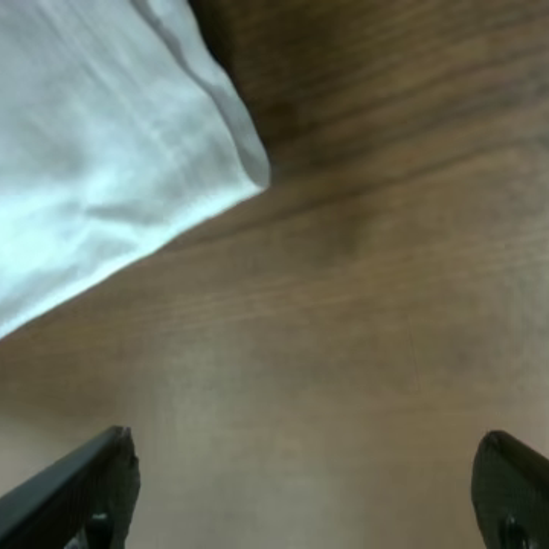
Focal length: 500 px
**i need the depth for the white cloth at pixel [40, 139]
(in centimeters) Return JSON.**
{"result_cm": 13.5}

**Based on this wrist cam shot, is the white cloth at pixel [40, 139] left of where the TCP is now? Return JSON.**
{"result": true}

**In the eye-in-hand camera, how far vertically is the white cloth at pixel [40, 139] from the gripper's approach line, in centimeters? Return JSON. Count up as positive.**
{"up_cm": 4.8}

